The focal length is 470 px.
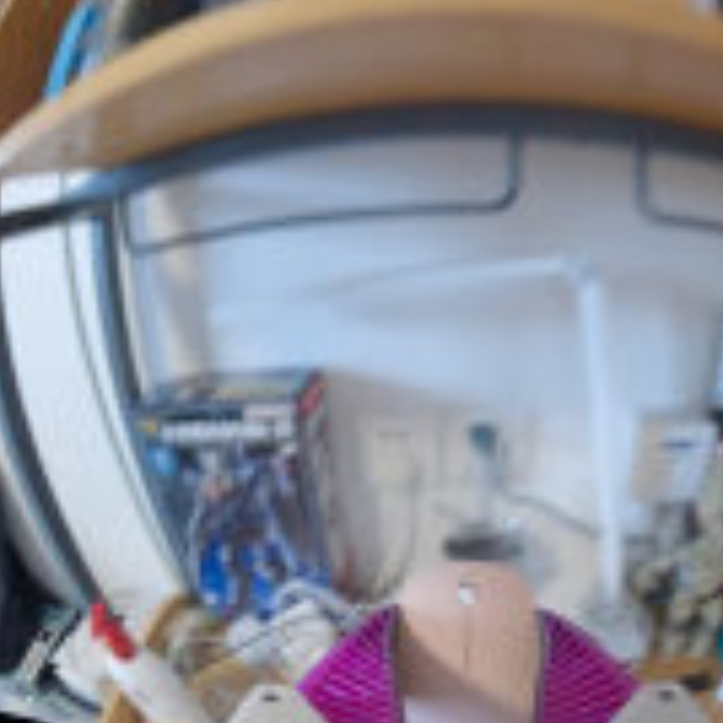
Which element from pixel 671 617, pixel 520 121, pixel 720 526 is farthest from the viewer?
pixel 671 617

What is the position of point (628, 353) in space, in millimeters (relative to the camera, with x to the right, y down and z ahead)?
(265, -15, 422)

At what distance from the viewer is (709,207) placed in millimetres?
360

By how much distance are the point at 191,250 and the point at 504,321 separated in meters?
0.34

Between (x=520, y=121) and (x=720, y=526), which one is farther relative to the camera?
(x=720, y=526)

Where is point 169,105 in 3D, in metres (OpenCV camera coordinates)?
(-0.110, -0.140, 0.209)

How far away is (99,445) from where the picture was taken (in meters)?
0.58

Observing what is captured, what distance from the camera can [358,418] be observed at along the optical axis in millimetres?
497

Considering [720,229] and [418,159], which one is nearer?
[720,229]

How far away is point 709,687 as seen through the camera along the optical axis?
30.5 centimetres

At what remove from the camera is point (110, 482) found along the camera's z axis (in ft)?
1.97

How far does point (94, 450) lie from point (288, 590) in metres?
0.35

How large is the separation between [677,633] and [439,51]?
0.57 meters

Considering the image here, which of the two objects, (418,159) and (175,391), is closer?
(418,159)

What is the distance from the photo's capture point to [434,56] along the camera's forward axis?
19.0 centimetres

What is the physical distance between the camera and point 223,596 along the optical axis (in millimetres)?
518

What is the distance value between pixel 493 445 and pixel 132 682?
435 mm

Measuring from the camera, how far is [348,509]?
533mm

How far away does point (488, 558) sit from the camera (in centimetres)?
43.0

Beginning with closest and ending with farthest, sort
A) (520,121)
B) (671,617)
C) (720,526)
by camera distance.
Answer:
(520,121) < (720,526) < (671,617)

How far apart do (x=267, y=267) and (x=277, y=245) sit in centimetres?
2.5

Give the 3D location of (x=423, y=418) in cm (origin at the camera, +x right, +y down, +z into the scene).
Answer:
(6.3, 5.8, 48.2)

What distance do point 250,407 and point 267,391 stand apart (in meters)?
0.02
